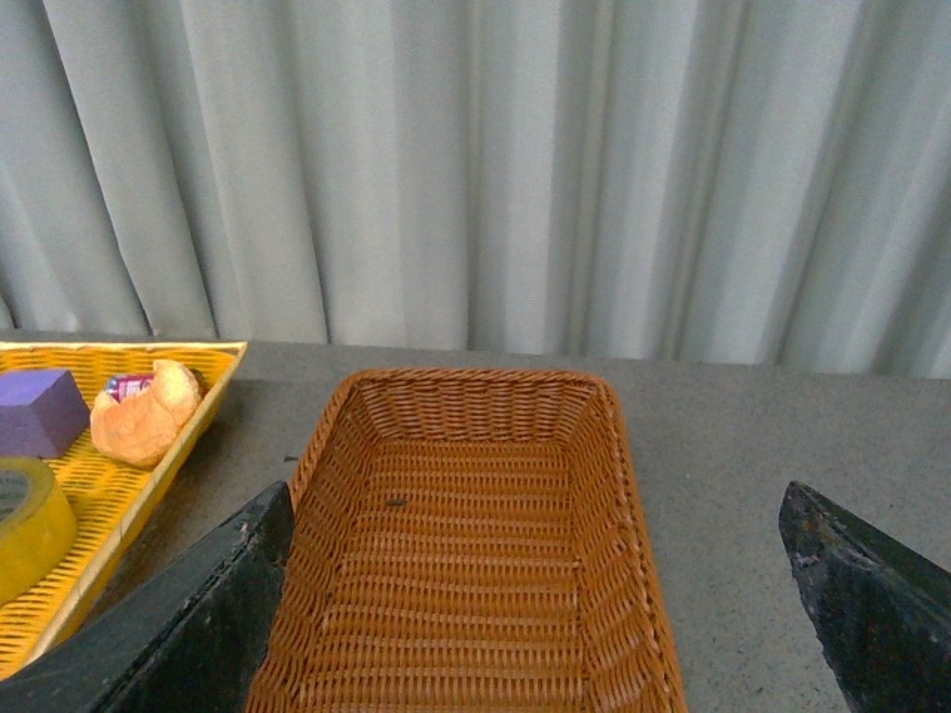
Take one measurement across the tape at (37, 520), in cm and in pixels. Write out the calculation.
Actual size ≈ 9.3 cm
Edges: (37, 459), (37, 581)
Size in pixels = 581 − 459 = 122 px
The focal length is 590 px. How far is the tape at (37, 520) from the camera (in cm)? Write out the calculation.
Distance = focal length × actual size ÷ size in pixels = 590 × 9.3 ÷ 122 = 45.0 cm
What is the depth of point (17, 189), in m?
0.630
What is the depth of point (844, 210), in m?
0.622
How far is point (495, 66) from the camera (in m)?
0.568
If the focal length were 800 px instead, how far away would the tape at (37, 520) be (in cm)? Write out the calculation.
Distance = focal length × actual size ÷ size in pixels = 800 × 9.3 ÷ 122 = 61.0 cm
